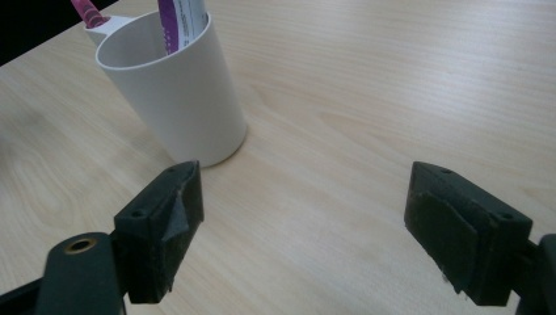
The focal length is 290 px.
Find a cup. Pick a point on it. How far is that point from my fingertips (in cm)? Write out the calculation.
Where the fingertips would meet: at (300, 173), depth ≈ 11.2 cm
Cup: at (175, 87), depth ≈ 17.0 cm
Forward = object depth - fingertip depth = 17.0 - 11.2 = 5.8 cm
Right of the fingertips ≈ -7.0 cm
Down from the fingertips ≈ -4.8 cm
Total distance = sqrt(forward^2 + right^2 + down^2) = sqrt(5.8^2 + (-7.0)^2 + (-4.8)^2) = 10.3 cm
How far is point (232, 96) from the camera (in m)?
0.21
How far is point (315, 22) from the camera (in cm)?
34.0
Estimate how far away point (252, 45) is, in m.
0.34
